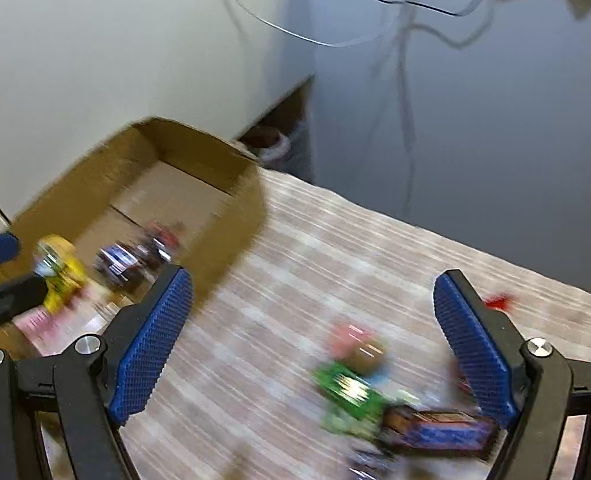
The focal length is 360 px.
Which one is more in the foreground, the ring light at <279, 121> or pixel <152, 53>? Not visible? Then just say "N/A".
N/A
How far away from the viewer does pixel <62, 125> sit? [cm] Leave out the unit.
34.0
Where in the image do you see a green packet, and how far from the camera (in cm)? Not visible? Then just say "N/A".
<349, 392>, 21.6 cm
Does the camera see pixel <85, 382> from a shorter distance than pixel <231, 247>? Yes or no?
yes
Give a pixel on a checked tablecloth, and its distance along the optical axis in cm. Not visible? Then just say "N/A".
<308, 263>, 29.5 cm
